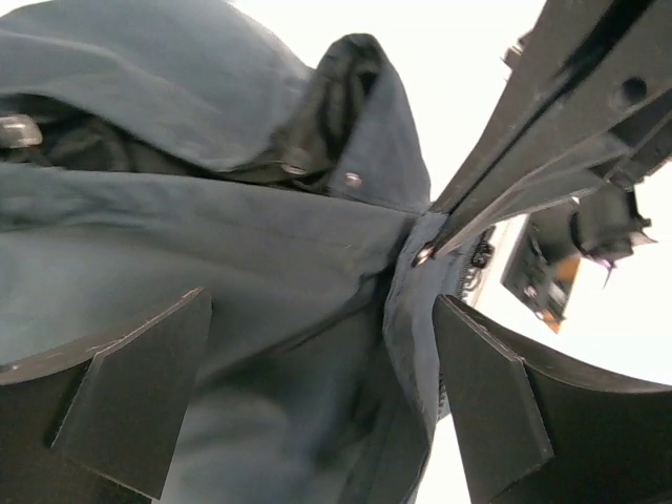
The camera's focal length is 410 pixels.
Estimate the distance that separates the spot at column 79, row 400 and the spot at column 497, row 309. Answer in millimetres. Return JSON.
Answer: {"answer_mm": 501}
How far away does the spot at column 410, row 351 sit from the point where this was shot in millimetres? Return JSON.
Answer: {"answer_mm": 165}
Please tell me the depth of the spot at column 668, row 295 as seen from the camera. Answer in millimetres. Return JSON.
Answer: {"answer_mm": 672}
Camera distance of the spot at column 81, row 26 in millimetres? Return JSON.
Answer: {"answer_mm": 289}
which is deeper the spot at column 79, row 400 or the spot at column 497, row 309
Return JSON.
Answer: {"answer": "spot at column 497, row 309"}
